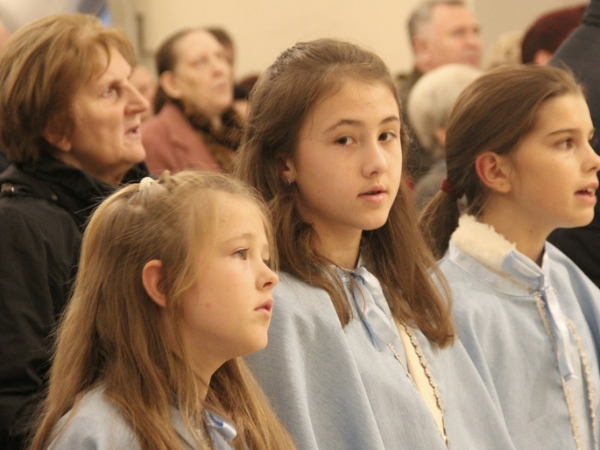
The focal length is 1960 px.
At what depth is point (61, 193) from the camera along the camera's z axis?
4.57 metres

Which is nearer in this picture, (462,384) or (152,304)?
(152,304)

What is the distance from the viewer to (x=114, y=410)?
3254mm

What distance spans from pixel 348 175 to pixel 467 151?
109 centimetres

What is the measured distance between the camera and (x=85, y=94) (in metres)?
4.80

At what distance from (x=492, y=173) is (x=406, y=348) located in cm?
85

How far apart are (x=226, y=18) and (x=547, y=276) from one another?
814 centimetres

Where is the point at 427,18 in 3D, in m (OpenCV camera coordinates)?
(0.67, -1.08, 10.22)

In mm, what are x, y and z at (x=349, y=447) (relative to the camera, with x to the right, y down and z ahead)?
(99, 444, 3904)

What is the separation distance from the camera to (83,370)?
3.44 m

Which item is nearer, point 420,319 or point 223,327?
point 223,327

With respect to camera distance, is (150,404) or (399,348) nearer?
(150,404)

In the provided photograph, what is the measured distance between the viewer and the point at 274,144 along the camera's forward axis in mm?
4159

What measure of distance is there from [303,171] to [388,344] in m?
0.43

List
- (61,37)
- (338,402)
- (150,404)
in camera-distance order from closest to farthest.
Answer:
(150,404)
(338,402)
(61,37)

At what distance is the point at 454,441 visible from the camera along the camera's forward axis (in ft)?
14.0

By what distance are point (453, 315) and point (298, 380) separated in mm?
998

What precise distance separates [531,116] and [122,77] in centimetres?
103

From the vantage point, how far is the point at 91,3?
7100 mm

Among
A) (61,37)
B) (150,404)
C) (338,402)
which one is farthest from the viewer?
(61,37)

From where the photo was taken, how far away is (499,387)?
4754mm

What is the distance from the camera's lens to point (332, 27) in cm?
1295

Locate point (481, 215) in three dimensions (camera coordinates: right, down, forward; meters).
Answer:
(0.47, -0.02, 5.12)
